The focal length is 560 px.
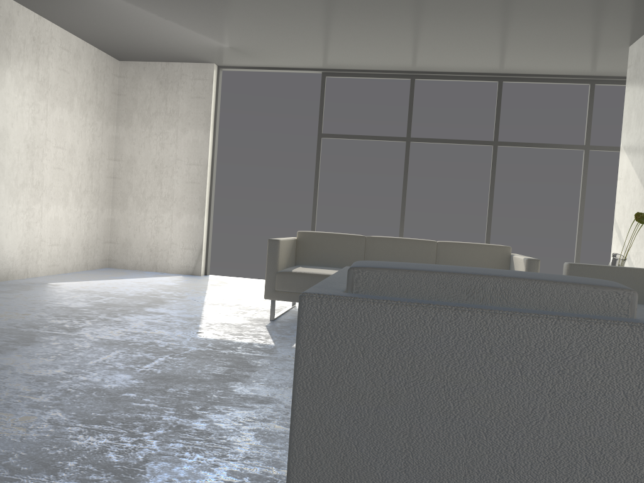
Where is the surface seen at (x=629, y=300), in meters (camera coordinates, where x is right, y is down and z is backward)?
(0.60, 0.11, -1.08)

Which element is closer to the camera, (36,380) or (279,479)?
(279,479)

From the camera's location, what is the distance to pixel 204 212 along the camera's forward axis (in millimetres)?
6577

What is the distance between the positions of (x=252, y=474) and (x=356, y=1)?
151 inches

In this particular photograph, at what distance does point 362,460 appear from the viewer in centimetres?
111

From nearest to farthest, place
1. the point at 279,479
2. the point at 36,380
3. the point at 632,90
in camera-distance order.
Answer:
the point at 279,479 < the point at 36,380 < the point at 632,90

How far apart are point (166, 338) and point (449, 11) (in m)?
3.34

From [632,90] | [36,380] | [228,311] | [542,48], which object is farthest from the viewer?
[542,48]

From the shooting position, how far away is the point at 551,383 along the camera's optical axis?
1048mm

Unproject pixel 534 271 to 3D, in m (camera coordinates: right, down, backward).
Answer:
(1.42, 0.20, -3.73)

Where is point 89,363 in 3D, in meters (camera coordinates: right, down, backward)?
(-1.09, 0.57, -2.61)

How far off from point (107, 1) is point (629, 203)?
4777mm

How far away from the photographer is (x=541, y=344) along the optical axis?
3.45 ft

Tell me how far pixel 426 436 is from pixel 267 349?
7.01ft

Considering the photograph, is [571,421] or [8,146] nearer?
[571,421]

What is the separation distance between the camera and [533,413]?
1.05 metres

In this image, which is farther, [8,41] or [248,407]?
[8,41]

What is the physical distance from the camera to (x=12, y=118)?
198 inches

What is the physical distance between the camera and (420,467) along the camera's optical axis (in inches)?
42.9

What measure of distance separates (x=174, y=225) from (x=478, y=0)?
4139 mm

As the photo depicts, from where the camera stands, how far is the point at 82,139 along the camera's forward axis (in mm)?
6080

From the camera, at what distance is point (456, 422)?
3.53 ft

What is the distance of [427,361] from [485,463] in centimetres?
22
